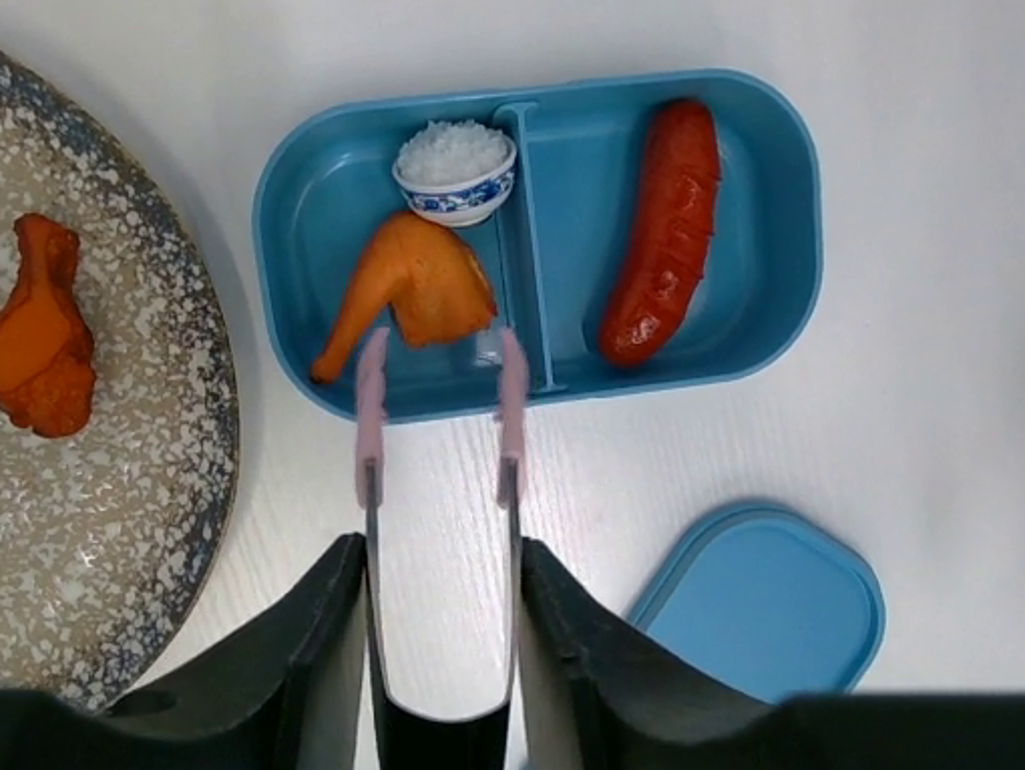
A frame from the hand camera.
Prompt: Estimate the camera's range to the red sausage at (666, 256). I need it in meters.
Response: Roughly 0.273 meters

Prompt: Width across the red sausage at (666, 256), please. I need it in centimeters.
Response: Roughly 2.7 centimeters

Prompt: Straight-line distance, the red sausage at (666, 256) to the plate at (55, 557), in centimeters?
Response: Roughly 24.9 centimeters

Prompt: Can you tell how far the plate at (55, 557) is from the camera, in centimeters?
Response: Roughly 29.1 centimeters

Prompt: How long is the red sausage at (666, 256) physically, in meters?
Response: Roughly 0.093 meters

